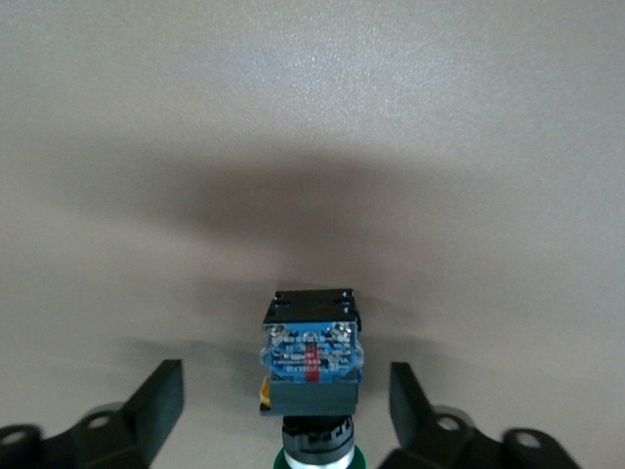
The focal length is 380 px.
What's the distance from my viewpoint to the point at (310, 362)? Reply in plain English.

The depth is 13.3 cm.

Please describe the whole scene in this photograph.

A small component with a black top, a translucent blue middle section and a dark grey lower section stands near the bottom of the view, with a green and white part partly visible beneath it. Black gripper fingers appear on either side of it. The background is a plain, pale surface with soft shadows across it.

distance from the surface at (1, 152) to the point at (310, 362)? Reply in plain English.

Somewhere around 14.3 cm.

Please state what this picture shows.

The picture shows a small black, blue and grey component positioned between two black gripper fingers against a pale, plain surface.

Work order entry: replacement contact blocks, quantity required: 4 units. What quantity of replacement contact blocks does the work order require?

4 units

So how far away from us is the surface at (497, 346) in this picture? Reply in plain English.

Looks like 16.0 cm.

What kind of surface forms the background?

A plain, pale grey-beige surface

